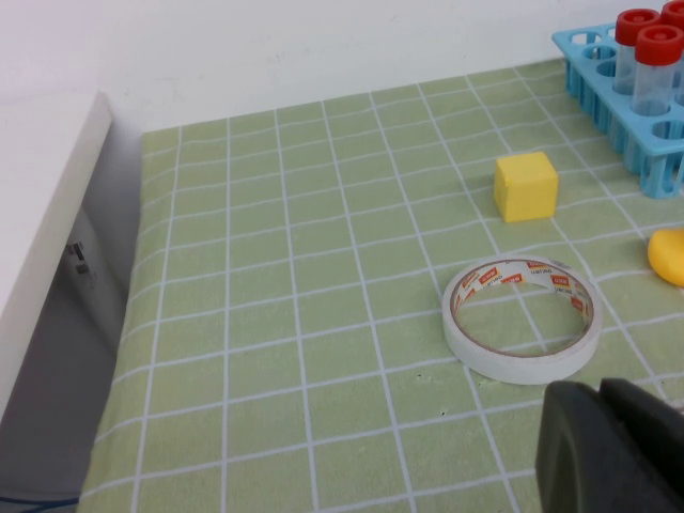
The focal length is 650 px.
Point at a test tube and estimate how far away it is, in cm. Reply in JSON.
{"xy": [658, 42], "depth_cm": 44.5}
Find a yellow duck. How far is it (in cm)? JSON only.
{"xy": [666, 246], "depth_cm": 42.4}
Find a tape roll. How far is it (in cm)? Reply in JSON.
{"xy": [502, 366], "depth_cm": 37.7}
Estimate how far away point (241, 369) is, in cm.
41.9
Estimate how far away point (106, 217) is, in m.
0.752
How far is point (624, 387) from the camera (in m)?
0.110
